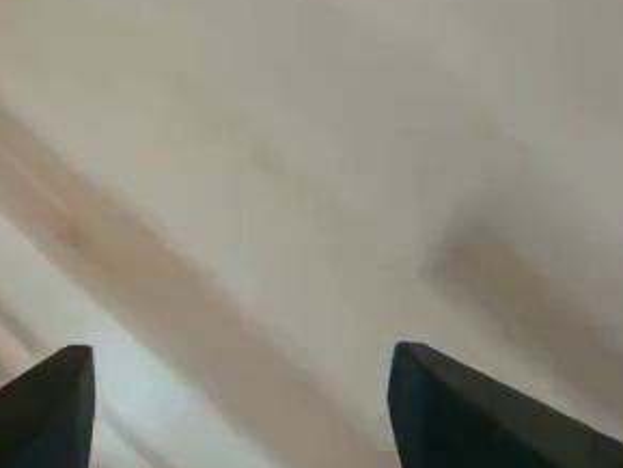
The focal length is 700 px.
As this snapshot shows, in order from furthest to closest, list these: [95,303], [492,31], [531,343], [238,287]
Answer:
[95,303], [238,287], [531,343], [492,31]

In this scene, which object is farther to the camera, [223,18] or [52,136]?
[52,136]

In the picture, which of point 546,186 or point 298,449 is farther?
point 298,449

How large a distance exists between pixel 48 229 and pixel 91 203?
0.024 m

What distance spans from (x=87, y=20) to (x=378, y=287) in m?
0.125

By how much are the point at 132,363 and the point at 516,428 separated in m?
0.198

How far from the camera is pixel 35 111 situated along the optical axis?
234 mm

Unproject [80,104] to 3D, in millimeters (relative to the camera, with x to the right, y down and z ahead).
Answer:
(-78, -44, 228)

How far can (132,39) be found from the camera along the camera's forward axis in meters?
0.216

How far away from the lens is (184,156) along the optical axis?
22.3 cm

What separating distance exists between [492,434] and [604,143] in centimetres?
12.6

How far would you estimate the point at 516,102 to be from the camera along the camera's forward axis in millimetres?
191

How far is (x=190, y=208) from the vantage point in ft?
0.746

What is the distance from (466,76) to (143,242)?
116mm

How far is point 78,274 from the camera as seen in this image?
250mm

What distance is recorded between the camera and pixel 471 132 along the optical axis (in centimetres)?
19.6

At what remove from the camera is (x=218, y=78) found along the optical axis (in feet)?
0.694

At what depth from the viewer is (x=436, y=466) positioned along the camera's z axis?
0.307 feet

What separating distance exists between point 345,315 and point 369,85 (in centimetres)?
7.0

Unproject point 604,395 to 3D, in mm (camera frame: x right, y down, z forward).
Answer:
(78, 44, 207)

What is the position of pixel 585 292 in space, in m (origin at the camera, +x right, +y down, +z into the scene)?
(0.070, 0.016, 0.200)

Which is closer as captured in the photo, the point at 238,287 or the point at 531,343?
the point at 531,343

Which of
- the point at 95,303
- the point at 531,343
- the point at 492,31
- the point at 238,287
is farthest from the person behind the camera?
the point at 95,303
